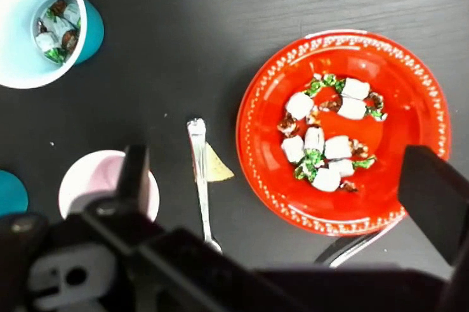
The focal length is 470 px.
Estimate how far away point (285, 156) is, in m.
0.44
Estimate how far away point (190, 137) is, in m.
0.45
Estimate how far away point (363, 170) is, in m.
0.43
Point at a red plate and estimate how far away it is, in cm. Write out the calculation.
Position in the image: (349, 53)
Edge pixels: (277, 214), (403, 48)
Span in the image = sqrt((403 - 277)**2 + (214 - 48)**2) = 208 px
True span ~ 17.4 cm
Depth = focal length * true span / span in the image = 470 * 17.4 / 208 = 39.3 cm
